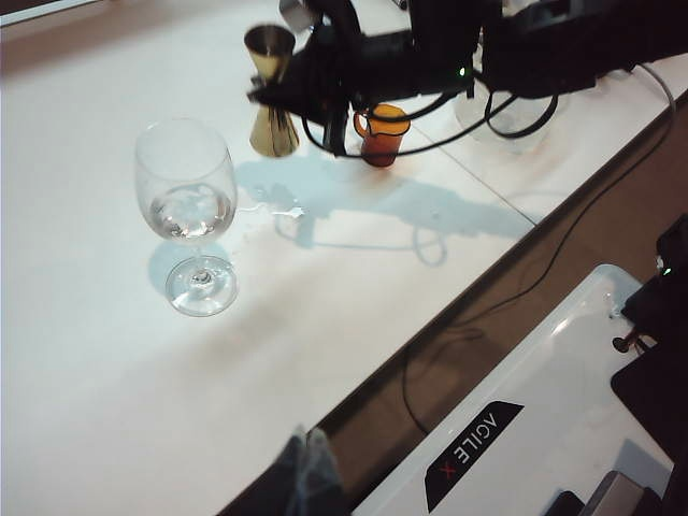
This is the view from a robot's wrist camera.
The range from the camera to the white robot base plate seen at (536, 410) is 533 millimeters.
The camera is separated from point (154, 442) by 436 millimeters.
The front-to-back separation from point (481, 81) back to point (174, 113) is 249 millimeters.
Point (469, 412) appears at a camera distance of 514 millimeters.
The range from the camera to point (60, 486) is 407 millimeters.
By my estimate, point (183, 225) is 382 millimeters from the camera.
Point (617, 216) lies at roughly 1914 millimeters from the camera.
Taking depth into account, point (174, 113) and the white robot base plate seen at (536, 410) are 580 millimeters apart.
